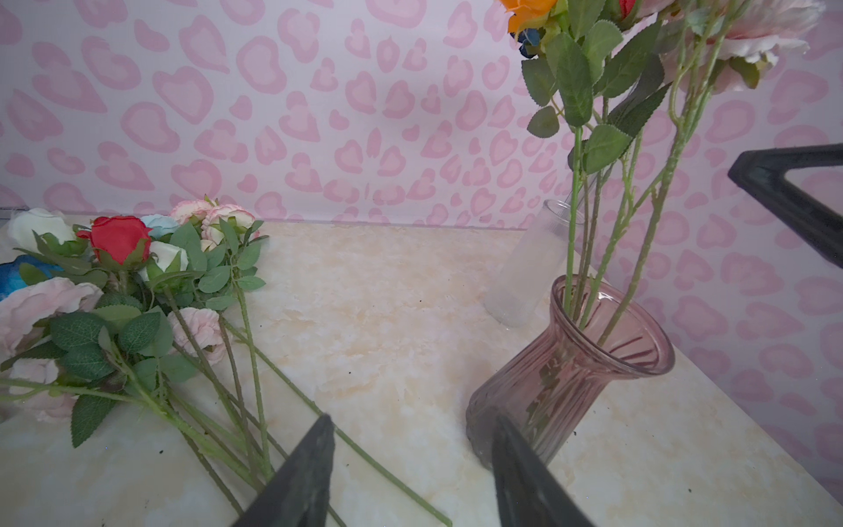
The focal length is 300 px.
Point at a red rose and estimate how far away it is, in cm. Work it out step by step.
Location: (115, 235)
Opposite edges: (114, 216), (114, 260)
Apparent size = 260 - 216 = 44 px
Physical size ≈ 4.5 cm
Distance from the camera = focal length × physical size / apparent size = 300 × 4.5 / 44 = 30.7 cm
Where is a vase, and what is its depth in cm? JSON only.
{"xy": [542, 390], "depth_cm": 27.2}
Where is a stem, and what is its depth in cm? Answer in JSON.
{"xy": [396, 481], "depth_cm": 30.5}
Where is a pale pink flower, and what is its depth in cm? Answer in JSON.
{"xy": [66, 293], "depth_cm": 27.9}
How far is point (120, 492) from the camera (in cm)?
25.1
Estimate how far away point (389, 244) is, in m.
0.617
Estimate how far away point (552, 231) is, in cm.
42.6
